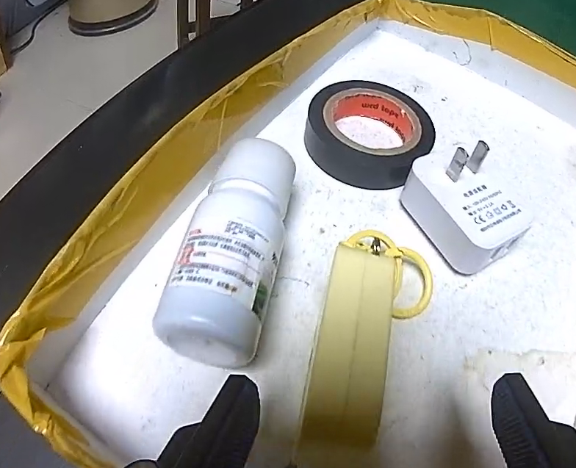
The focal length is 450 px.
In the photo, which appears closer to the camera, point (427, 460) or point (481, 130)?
point (427, 460)

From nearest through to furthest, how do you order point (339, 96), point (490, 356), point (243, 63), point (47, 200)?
1. point (490, 356)
2. point (47, 200)
3. point (339, 96)
4. point (243, 63)

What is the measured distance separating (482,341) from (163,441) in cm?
12.1

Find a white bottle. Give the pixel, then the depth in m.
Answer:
(228, 258), 0.137 m

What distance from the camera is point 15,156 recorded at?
3.846ft

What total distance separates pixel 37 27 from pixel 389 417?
204.8cm

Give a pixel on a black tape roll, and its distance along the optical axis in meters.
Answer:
(371, 133), 0.217 meters

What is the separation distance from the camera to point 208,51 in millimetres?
246

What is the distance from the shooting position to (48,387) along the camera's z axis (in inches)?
5.34

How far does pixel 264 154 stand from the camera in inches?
6.41

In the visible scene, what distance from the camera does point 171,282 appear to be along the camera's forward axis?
0.135m

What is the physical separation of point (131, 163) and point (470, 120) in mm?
178

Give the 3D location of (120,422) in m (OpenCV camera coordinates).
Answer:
(-0.057, 0.059, 0.132)

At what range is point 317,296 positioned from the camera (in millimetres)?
165

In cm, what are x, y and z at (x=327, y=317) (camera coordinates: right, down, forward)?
(1.2, 2.6, 14.0)

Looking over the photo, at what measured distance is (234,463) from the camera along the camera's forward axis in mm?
92

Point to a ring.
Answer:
[348,345]

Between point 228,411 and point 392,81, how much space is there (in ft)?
0.679

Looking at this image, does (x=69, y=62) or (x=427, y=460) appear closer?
(x=427, y=460)

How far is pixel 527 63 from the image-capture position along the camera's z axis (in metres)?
0.235

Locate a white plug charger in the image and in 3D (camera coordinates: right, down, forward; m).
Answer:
[469,220], at (0.068, -0.006, 0.162)
